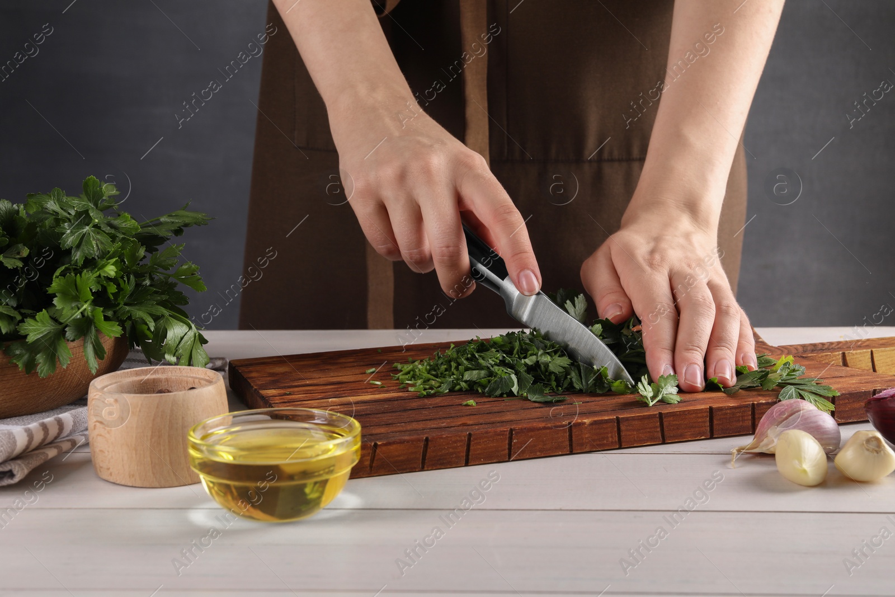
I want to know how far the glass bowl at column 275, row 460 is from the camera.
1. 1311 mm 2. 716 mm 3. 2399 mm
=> 2
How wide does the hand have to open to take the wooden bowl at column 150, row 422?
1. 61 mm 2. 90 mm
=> 2
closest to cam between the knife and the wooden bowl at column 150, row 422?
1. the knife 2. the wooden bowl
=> 2
